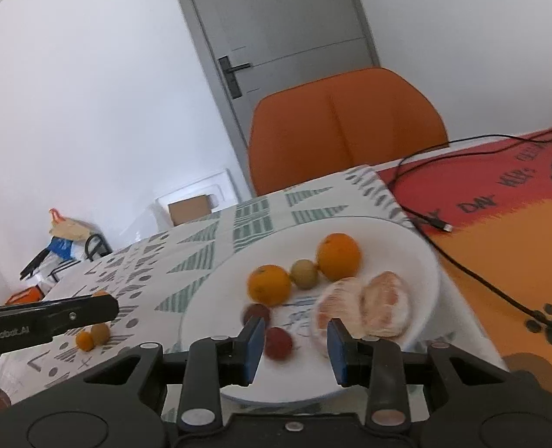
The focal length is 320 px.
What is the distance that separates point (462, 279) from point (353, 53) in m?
1.61

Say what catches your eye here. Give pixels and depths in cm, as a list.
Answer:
- small red fruit (279, 342): 21.8 cm
- white plate (424, 264): 21.6 cm

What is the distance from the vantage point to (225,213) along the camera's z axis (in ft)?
1.83

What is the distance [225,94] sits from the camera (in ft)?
5.22

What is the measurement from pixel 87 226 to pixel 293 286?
2.00 metres

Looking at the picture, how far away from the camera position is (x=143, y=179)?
1.77 m

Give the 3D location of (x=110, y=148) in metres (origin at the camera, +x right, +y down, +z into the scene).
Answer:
(-0.970, -0.455, 1.685)

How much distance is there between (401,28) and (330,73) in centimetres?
50.5

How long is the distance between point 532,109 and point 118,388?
90.6cm

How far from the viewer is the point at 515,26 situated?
499 mm

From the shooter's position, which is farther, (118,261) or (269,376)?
(118,261)

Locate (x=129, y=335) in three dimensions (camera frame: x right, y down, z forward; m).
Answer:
(-0.168, 0.124, 0.326)

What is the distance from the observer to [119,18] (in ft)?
4.51

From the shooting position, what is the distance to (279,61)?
1530 millimetres

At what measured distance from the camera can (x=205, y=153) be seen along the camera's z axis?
172.8 cm

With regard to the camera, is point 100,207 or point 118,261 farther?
point 100,207

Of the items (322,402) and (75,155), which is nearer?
(322,402)

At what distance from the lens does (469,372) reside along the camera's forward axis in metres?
0.07
